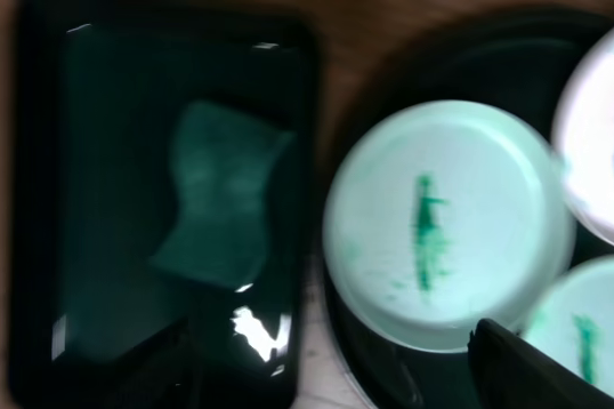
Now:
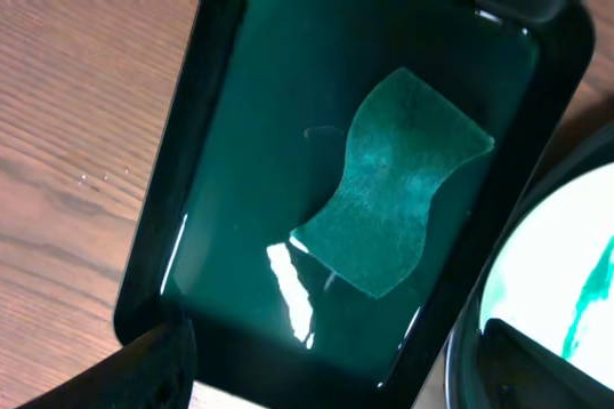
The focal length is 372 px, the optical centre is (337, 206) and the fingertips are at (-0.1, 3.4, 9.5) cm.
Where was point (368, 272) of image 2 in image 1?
[224, 269]
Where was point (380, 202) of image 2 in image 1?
[215, 210]
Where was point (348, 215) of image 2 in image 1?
[193, 228]
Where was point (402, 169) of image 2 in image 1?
[222, 178]
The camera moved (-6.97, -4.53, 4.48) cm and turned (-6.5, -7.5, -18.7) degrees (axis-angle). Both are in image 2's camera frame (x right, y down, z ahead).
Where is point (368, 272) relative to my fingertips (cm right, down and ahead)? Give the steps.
In image 1: (224, 269)
Lens distortion: small
With the camera's turn undone = (224, 269) rotated by (6.5, 7.5, 18.7) degrees = (268, 195)
Disparity in x = 268 - 368 = -100 px
Pixels from centre = 268 - 337 = -69 px
Depth = (focal length × move right - pixels from centre × move ahead) / disparity = (372 × (-6.97) - (-69) × 4.48) / (-100) = (-2592.84 - (-309.12)) / (-100) = -2283.72 / (-100) = 22.8 cm
Right of the camera = (x - centre x) × depth / focal length = (368 - 337) × 22.8 / 372 = 1.9 cm
Down from the camera = (y - centre y) × depth / focal length = (272 - 206) × 22.8 / 372 = 4.0 cm
Offset = (right, down, depth) - fingertips = (1.9, 4.0, 22.8) - (-0.1, 3.4, 9.5) = (2.0, 0.6, 13.3) cm
Between the fingers? no
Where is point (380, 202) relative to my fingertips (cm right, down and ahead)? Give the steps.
In image 1: (215, 210)
Lens distortion: small
With the camera's turn undone = (215, 210) rotated by (6.5, 7.5, 18.7) degrees = (277, 138)
Disparity in x = 277 - 380 = -103 px
Pixels from centre = 277 - 337 = -60 px
Depth = (focal length × move right - pixels from centre × move ahead) / disparity = (372 × (-6.97) - (-60) × 4.48) / (-103) = (-2592.84 - (-268.8)) / (-103) = -2324.04 / (-103) = 22.6 cm
Right of the camera = (x - centre x) × depth / focal length = (380 - 337) × 22.6 / 372 = 2.6 cm
Down from the camera = (y - centre y) × depth / focal length = (202 - 206) × 22.6 / 372 = -0.2 cm
Offset = (right, down, depth) - fingertips = (2.6, -0.2, 22.6) - (-0.1, 3.4, 9.5) = (2.7, -3.6, 13.1) cm
Between the fingers? no
